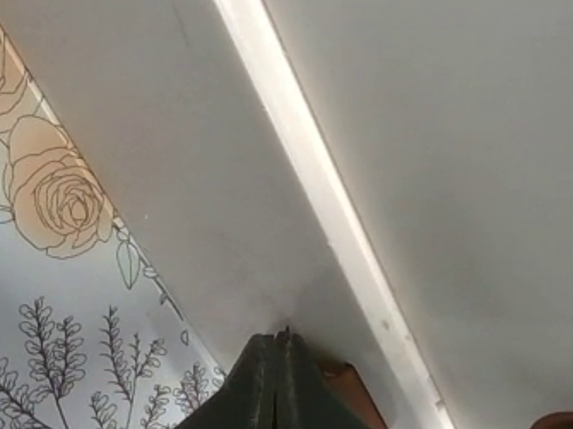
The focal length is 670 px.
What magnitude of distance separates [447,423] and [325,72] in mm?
77

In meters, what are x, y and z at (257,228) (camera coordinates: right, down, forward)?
(-0.006, 0.003, 0.127)

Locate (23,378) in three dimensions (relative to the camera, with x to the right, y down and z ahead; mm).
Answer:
(-62, 39, 155)

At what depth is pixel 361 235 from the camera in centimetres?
11.7

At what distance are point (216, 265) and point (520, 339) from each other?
6.9cm

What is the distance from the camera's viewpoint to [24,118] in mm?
154

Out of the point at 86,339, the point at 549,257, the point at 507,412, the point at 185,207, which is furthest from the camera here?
the point at 86,339

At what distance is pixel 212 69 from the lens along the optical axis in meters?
0.108

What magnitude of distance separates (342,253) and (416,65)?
3.9cm

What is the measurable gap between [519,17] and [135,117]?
8.0 cm

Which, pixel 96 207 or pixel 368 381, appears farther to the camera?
pixel 96 207

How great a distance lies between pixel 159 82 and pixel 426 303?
61 millimetres

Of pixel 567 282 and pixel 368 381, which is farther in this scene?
pixel 368 381

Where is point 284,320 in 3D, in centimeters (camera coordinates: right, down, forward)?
(0.0, 2.3, 14.2)

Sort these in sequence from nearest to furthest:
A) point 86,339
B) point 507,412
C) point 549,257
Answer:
point 549,257
point 507,412
point 86,339

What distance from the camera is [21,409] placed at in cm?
15.5

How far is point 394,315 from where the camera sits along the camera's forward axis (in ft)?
0.404

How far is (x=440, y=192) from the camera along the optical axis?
3.88 inches

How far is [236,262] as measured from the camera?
0.142 metres

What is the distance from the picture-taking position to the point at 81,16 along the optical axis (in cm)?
12.5

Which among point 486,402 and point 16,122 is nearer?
point 486,402

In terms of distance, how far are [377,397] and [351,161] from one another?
0.175ft

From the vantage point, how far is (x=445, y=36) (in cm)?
8.3
